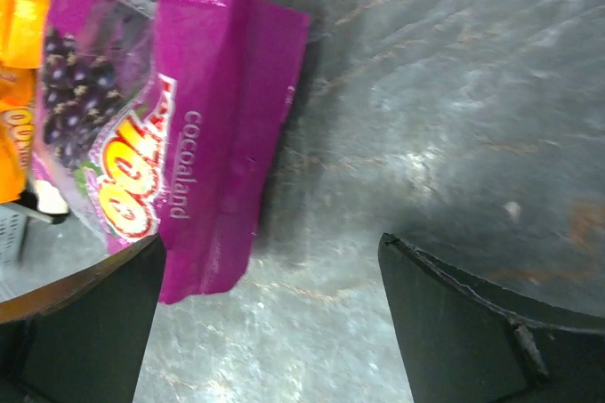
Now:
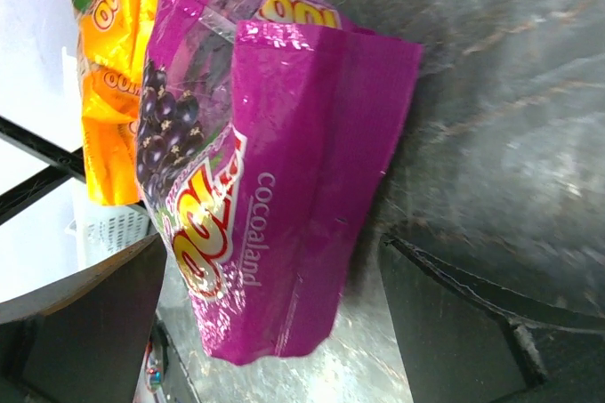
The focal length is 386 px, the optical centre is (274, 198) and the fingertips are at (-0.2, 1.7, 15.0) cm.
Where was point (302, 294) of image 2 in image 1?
[221, 232]
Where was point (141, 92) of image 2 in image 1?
[44, 61]
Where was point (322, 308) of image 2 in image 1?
[239, 243]
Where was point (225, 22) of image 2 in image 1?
out of view
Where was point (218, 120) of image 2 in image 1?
[136, 81]
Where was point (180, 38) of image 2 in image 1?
[86, 7]
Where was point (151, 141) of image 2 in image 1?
[65, 106]
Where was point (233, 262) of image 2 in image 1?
[164, 197]
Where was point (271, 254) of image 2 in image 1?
[198, 187]
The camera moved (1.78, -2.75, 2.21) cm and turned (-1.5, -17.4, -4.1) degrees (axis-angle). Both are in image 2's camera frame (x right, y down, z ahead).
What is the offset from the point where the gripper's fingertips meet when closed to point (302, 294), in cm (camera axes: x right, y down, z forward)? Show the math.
In image 1: (221, 232)
Lens distortion: small
Corrected for the turn = (221, 232) rotated by (1.5, 17.4, 4.1) degrees = (337, 222)
Shift in y = 222 - 294 = -72 px
Pixels from centre = 222 - 198 = 24 px
Depth = (focal length * move down - pixels from centre * move ahead) / shift = (386 * (-2.75) - 24 * 2.21) / (-72) = (-1061.5 - 53.04) / (-72) = -1114.54 / (-72) = 15.5 cm
Right of the camera = (x - centre x) * depth / focal length = (302 - 274) * 15.5 / 386 = 1.1 cm
Down from the camera = (y - centre y) * depth / focal length = (294 - 198) * 15.5 / 386 = 3.9 cm
Offset = (right, down, depth) - fingertips = (1.1, 3.9, 15.5) - (-0.2, 1.7, 15.0) = (1.3, 2.2, 0.5) cm
Between the fingers? maybe
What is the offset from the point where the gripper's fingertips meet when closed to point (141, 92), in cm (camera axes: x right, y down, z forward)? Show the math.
In image 1: (44, 61)
Lens distortion: small
Corrected for the turn = (44, 61) rotated by (1.5, 17.4, 4.1) degrees = (190, 55)
Shift in x = 190 - 141 = 49 px
Pixels from centre = 190 - 274 = -84 px
Depth = (focal length * move right - pixels from centre * move ahead) / shift = (386 * 1.78 - (-84) * 2.21) / 49 = (687.08 - (-185.64)) / 49 = 872.72 / 49 = 17.8 cm
Right of the camera = (x - centre x) * depth / focal length = (141 - 274) * 17.8 / 386 = -6.1 cm
Down from the camera = (y - centre y) * depth / focal length = (92 - 198) * 17.8 / 386 = -4.9 cm
Offset = (right, down, depth) - fingertips = (-6.1, -4.9, 17.8) - (-0.2, 1.7, 15.0) = (-5.9, -6.6, 2.8) cm
Between the fingers? no
